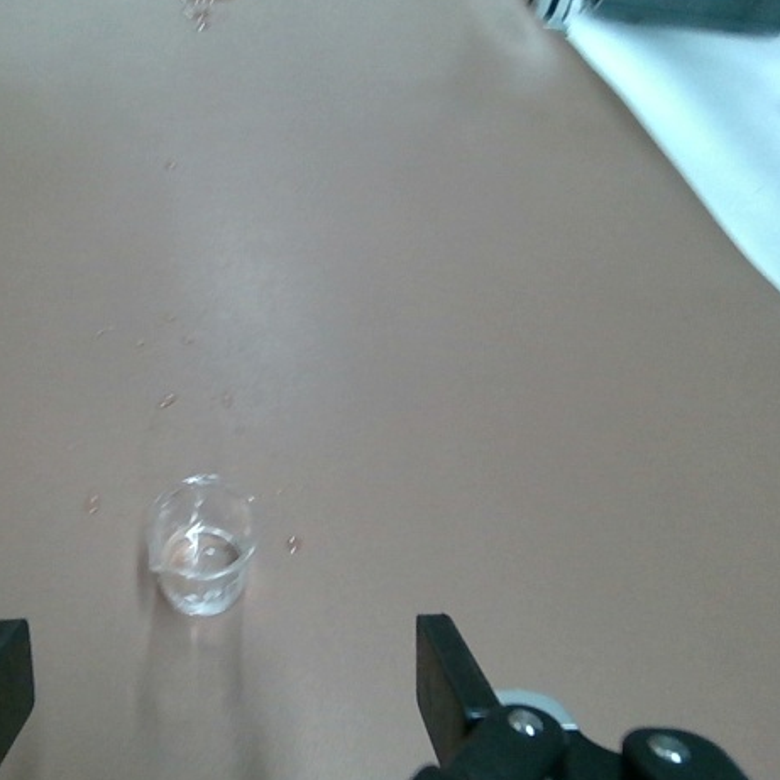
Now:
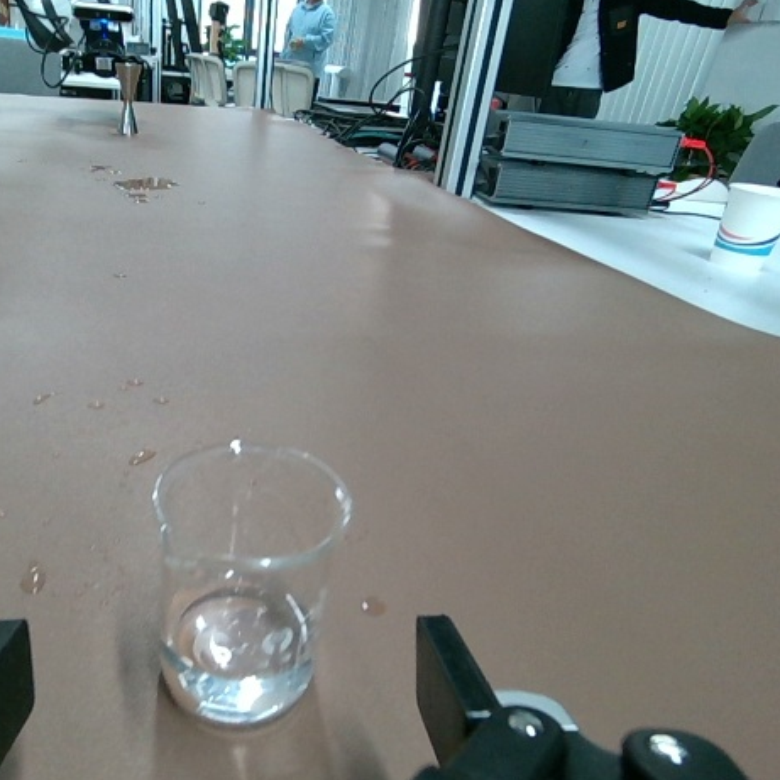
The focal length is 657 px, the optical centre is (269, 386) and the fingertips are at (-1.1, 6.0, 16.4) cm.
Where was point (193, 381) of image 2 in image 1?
[220, 318]
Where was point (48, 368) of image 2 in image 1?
[102, 296]
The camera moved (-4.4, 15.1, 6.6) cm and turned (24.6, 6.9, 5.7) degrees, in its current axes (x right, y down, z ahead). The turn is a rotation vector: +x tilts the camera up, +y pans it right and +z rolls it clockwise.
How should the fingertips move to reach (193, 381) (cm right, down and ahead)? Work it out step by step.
Same point in image 1: (220, 318)
Lens distortion: small
Without the rotation = (220, 318) rotated by (-24.6, -6.9, -5.7) degrees = (141, 620)
Parallax in y = 620 - 381 = 239 px
Pixels from centre = 620 - 386 = 234 px
Depth = (focal length × move down - pixels from centre × move ahead) / parallax = (657 × 15.1 - 234 × 6.6) / 239 = (9920.7 - 1544.4) / 239 = 8376.3 / 239 = 35.0 cm
Right of the camera = (x - centre x) × depth / focal length = (193 - 269) × 35.0 / 657 = -4.0 cm
Down from the camera = (y - centre y) × depth / focal length = (381 - 386) × 35.0 / 657 = -0.3 cm
From the fingertips = (right, down, depth) - fingertips = (-4.0, -0.3, 35.0) - (-1.1, 6.0, 16.4) = (-2.9, -6.3, 18.6) cm
Between the fingers? no
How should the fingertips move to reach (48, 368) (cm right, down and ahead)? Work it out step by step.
Same point in image 1: (102, 296)
Lens distortion: small
Without the rotation = (102, 296) rotated by (-24.6, -6.9, -5.7) degrees = (11, 610)
Parallax in y = 610 - 368 = 242 px
Pixels from centre = 610 - 386 = 224 px
Depth = (focal length × move down - pixels from centre × move ahead) / parallax = (657 × 15.1 - 224 × 6.6) / 242 = (9920.7 - 1478.4) / 242 = 8442.3 / 242 = 34.9 cm
Right of the camera = (x - centre x) × depth / focal length = (48 - 269) × 34.9 / 657 = -11.7 cm
Down from the camera = (y - centre y) × depth / focal length = (368 - 386) × 34.9 / 657 = -1.0 cm
From the fingertips = (right, down, depth) - fingertips = (-11.7, -1.0, 34.9) - (-1.1, 6.0, 16.4) = (-10.6, -7.0, 18.5) cm
Between the fingers? no
